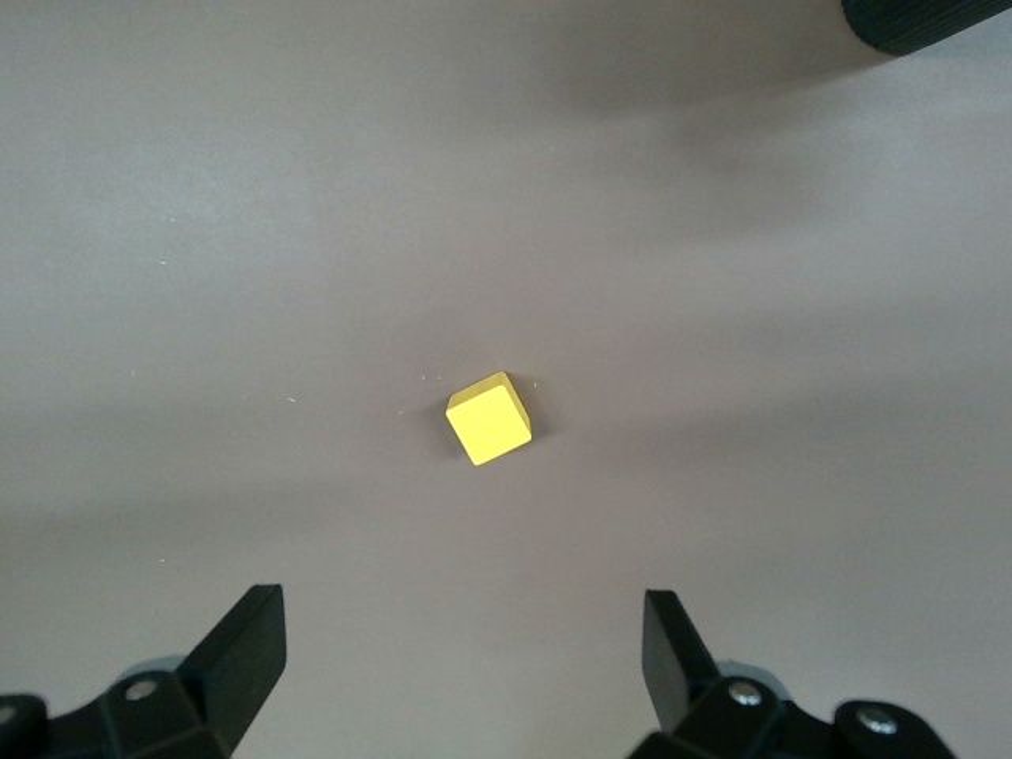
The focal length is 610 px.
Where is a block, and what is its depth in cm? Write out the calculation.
Position in the image: (489, 418)
Edges: (457, 435), (522, 403)
Size in pixels = sqrt((522 - 457)**2 + (435 - 403)**2) = 72 px
True size ~ 5.4 cm
Depth = focal length * true size / size in pixels = 610 * 5.4 / 72 = 45.8 cm
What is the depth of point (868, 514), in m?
0.527
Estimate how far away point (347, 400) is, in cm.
50.3
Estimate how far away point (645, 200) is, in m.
0.466
